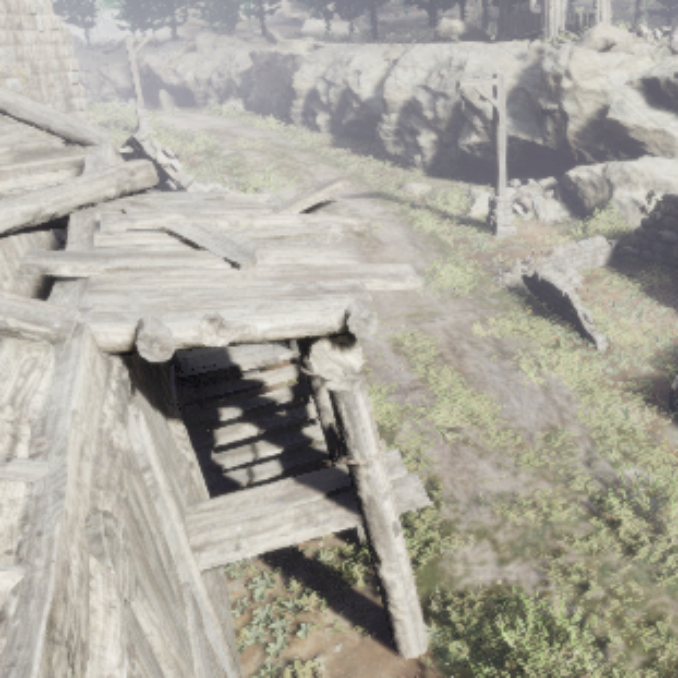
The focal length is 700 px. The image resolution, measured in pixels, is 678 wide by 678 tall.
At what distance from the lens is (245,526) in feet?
27.4

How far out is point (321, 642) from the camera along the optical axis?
376 inches

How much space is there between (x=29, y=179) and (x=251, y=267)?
8.49 m

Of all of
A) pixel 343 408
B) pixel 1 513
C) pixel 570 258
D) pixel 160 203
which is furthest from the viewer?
pixel 570 258

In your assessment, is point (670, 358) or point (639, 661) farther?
point (670, 358)

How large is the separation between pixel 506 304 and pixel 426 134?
13.0 metres

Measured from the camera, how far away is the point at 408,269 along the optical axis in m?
8.09

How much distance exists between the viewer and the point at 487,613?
30.8ft

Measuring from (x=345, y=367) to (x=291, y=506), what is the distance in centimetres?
205

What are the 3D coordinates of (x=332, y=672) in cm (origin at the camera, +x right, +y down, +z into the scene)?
(1, 415, 913)

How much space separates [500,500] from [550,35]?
23605mm

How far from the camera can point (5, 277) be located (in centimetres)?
1535

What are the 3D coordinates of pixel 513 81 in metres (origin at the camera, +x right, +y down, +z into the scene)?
(6.58, -9.66, 24.93)

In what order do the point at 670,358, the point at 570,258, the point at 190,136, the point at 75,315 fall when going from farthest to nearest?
the point at 190,136
the point at 570,258
the point at 670,358
the point at 75,315

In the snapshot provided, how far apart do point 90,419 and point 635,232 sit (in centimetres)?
1686

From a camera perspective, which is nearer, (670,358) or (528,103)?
(670,358)

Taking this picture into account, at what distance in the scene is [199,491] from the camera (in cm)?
1022

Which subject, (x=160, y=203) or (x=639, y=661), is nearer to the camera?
(x=639, y=661)

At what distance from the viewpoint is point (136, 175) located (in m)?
10.3

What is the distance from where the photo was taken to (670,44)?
2218 cm

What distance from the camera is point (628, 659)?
8515 millimetres

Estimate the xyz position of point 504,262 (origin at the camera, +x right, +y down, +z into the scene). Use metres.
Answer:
(4.82, -2.20, 19.42)

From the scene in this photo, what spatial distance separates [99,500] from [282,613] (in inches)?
225
